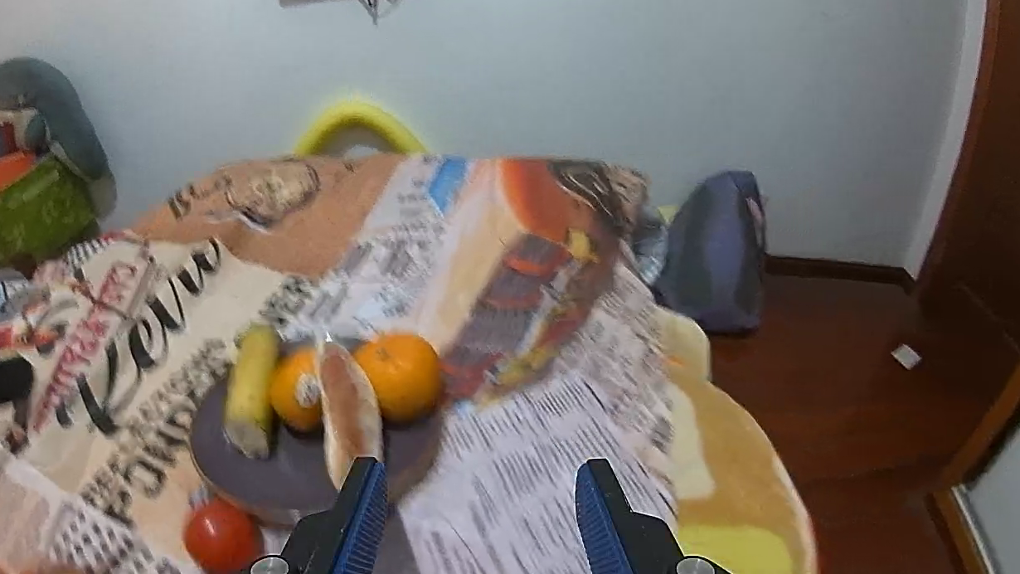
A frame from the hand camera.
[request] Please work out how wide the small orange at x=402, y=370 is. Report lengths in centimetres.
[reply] 5 centimetres
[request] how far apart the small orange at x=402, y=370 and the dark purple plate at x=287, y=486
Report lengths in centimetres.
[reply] 12 centimetres
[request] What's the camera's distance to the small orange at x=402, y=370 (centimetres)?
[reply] 36 centimetres
